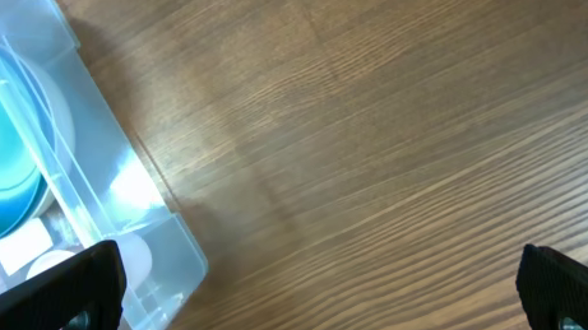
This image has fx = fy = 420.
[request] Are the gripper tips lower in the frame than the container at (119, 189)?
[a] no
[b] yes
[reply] b
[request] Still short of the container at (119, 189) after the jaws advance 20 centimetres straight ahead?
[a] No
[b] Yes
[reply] b
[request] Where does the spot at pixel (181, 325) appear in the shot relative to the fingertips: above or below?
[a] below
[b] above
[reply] a
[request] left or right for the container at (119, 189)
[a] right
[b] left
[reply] b
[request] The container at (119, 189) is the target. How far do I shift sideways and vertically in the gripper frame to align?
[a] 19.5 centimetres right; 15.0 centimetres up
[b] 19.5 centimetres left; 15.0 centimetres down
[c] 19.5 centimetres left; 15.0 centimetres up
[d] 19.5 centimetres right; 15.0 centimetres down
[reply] b
